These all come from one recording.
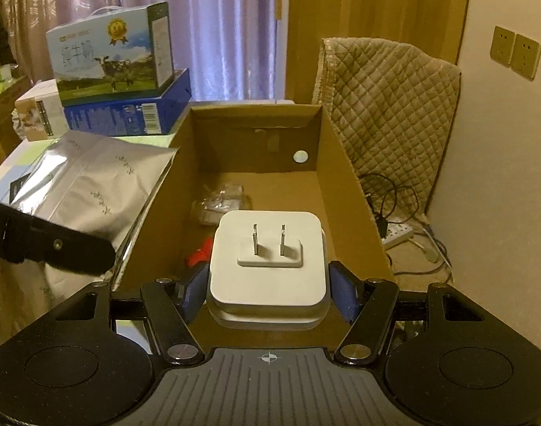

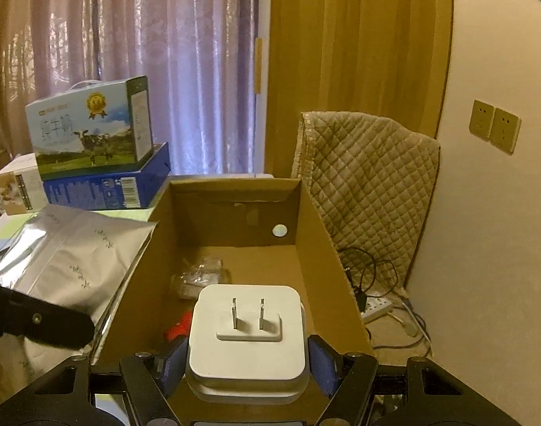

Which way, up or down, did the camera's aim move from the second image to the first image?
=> down
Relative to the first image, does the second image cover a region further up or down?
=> up
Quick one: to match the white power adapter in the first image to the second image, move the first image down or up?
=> down
